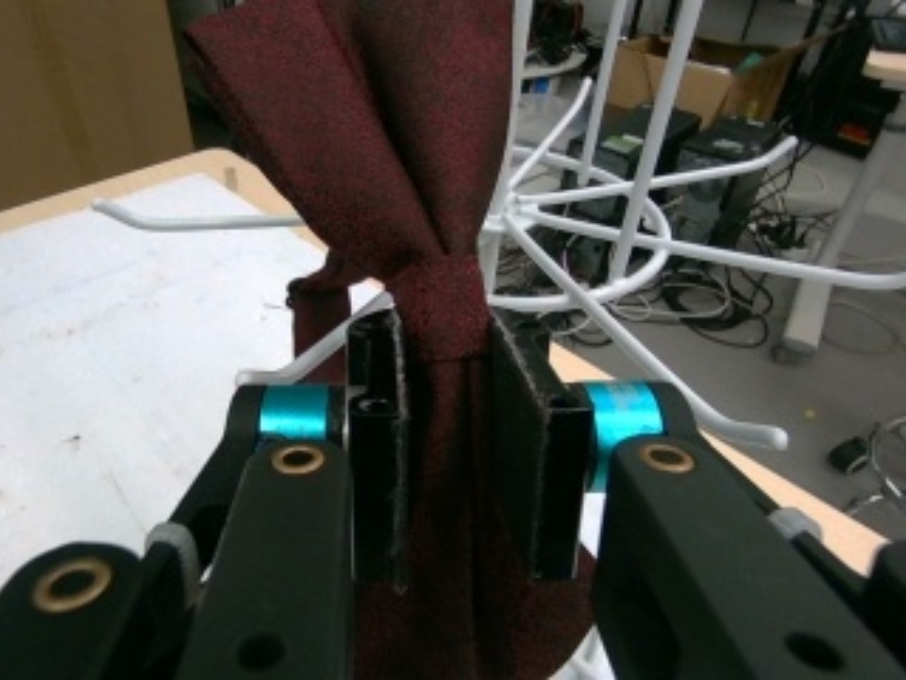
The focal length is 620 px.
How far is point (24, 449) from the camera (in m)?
0.374
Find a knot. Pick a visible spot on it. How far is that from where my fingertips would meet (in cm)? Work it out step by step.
Where the fingertips would meet: at (427, 386), depth ≈ 11.2 cm
Knot: at (434, 290), depth ≈ 9.9 cm
Ahead = object depth - fingertip depth = 9.9 - 11.2 = -1.3 cm
Right of the fingertips ≈ 0.0 cm
Down from the fingertips ≈ -1.6 cm
Total distance = √(ahead² + right² + down²) = √((-1.3)² + 0.0² + (-1.6)²) = 2.1 cm
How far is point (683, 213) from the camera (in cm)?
147.2
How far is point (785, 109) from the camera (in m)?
2.128
